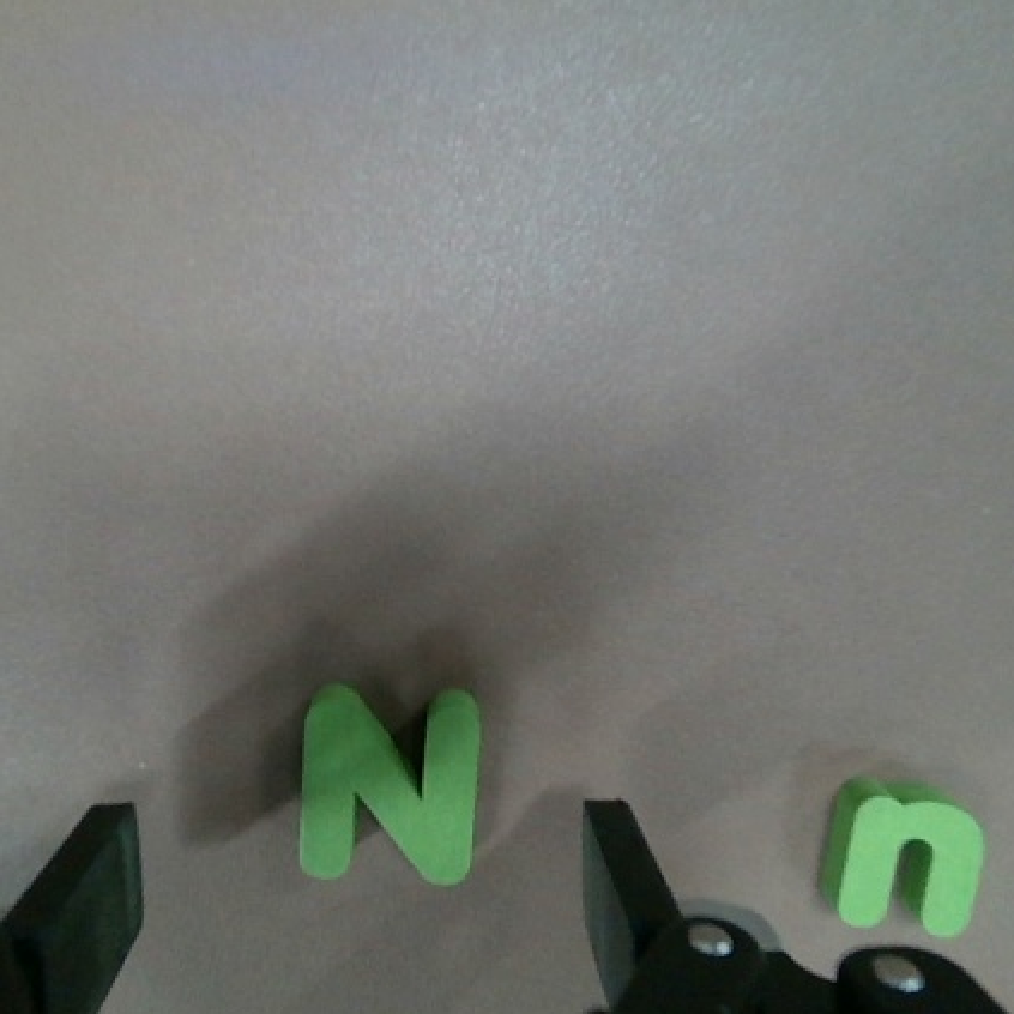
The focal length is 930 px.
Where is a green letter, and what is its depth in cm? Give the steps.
Pixel: (355, 765)
Endpoints: (302, 781), (474, 788)
Span in pixels = sqrt((474 - 302)^2 + (788 - 781)^2) = 172 px
Physical span ≈ 2.9 cm
Distance = focal length * physical span / span in pixels = 930 * 2.9 / 172 = 15.7 cm
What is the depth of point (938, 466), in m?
0.156
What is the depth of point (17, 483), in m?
0.156
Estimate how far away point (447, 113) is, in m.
0.150
